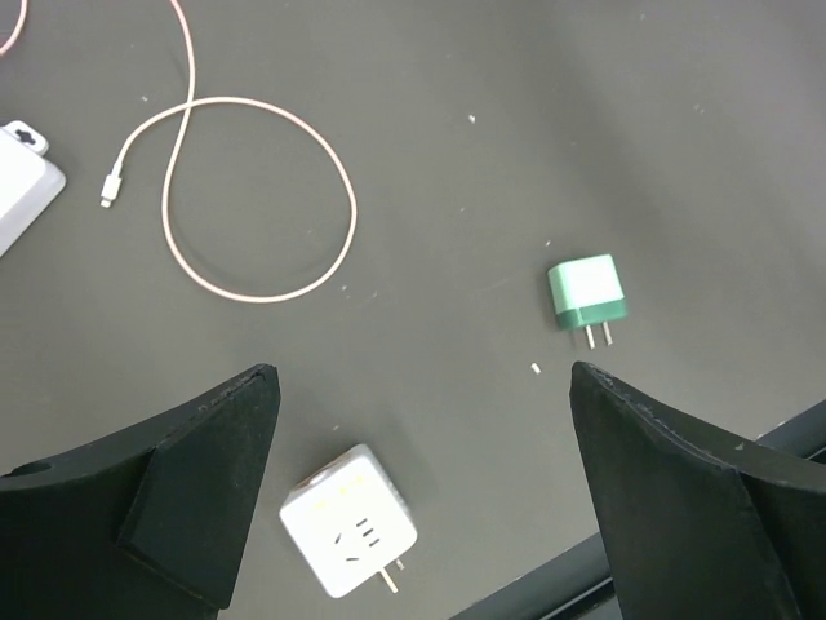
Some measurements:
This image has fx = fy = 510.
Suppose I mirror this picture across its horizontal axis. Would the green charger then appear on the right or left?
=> right
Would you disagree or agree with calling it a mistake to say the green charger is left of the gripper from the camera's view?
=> agree
